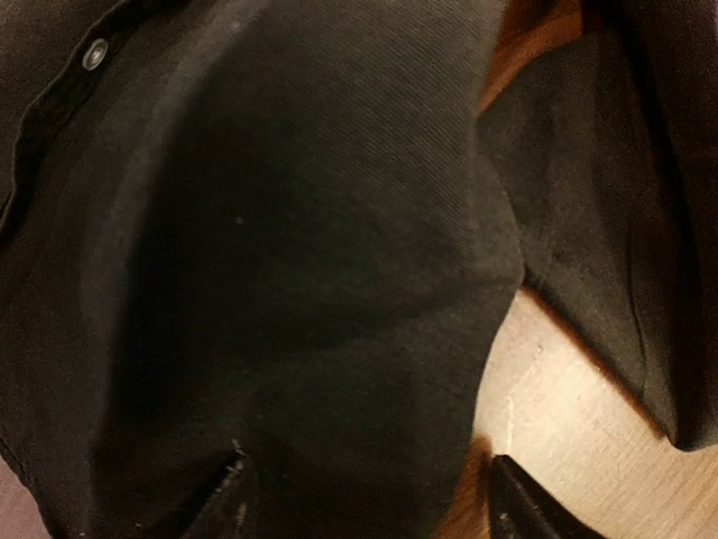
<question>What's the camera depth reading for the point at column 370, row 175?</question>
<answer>About 8.0 centimetres</answer>
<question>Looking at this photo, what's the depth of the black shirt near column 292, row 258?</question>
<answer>About 8.6 centimetres</answer>
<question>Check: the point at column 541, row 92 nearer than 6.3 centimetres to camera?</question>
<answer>No</answer>
